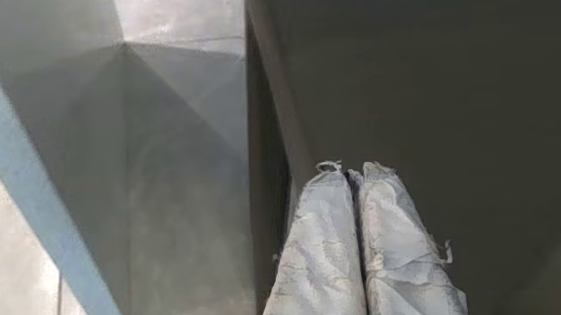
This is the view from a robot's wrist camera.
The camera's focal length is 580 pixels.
the spot at column 421, row 89 depth estimate: 13 inches
estimated depth of the spot at column 514, row 149: 12 inches
the spot at column 161, row 21 camera distance: 49 inches
